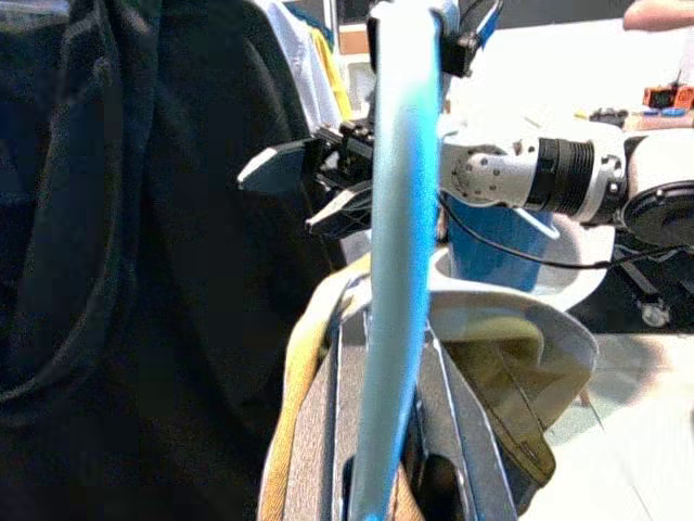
Could you work out the distance between the spot at x=304, y=145 and the spot at x=130, y=117 (millimeters)?
=> 128 millimetres
How far do you reckon the spot at x=78, y=58 is from the spot at x=310, y=427 (millimeters)?
=> 341 millimetres
Report the point-to-point distance between the spot at x=447, y=397 and the spot at x=343, y=227. Answer in millimeters.
=> 283 millimetres
What's the z-distance of the spot at x=447, y=397 from the camera (millimeters)?
=> 77 millimetres
Which object, the spot at x=310, y=427 or the spot at x=148, y=90, has more distance to the camera?
=> the spot at x=148, y=90
Give the depth of the spot at x=130, y=117 relative to the camera. Answer in millimeters.
=> 319 millimetres
In this photo, does the spot at x=304, y=145 lie less than 700 millimetres from the point the shot was taken from? True or false?
=> true
